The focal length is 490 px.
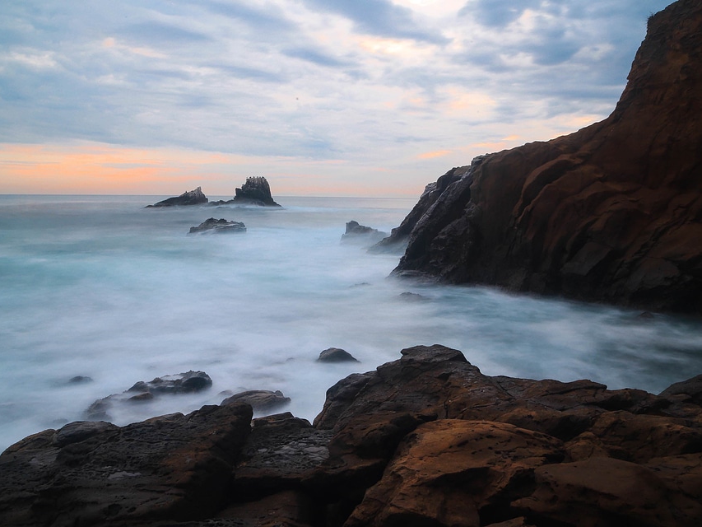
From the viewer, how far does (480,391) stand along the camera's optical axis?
194 inches

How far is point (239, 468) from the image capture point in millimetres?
3964

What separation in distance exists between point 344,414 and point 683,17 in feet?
43.3

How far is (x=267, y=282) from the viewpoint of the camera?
721 inches

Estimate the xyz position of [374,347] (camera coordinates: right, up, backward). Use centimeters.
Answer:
(48, -175, -1026)

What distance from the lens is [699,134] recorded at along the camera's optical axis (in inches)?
444

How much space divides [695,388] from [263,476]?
4.61 metres

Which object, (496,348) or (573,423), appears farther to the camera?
(496,348)

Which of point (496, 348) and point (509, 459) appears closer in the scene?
point (509, 459)

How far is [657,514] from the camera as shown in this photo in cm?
261

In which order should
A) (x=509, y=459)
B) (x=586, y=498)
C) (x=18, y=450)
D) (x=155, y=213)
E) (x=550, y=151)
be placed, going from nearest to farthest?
(x=586, y=498), (x=509, y=459), (x=18, y=450), (x=550, y=151), (x=155, y=213)

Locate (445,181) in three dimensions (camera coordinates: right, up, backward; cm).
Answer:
(359, 311, -1855)

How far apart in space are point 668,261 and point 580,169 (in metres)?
3.46

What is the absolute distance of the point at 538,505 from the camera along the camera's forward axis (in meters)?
2.89

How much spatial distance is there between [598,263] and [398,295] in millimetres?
5281

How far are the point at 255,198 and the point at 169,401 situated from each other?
221ft

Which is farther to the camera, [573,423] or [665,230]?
[665,230]

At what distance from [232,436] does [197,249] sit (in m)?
24.8

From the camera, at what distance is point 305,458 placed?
4148mm

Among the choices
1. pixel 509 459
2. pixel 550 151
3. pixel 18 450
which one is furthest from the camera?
pixel 550 151

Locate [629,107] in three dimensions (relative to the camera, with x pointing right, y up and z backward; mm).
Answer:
(7220, 4048, -12702)

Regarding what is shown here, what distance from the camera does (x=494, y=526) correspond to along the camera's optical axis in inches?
108

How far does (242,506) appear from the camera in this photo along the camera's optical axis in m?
3.63
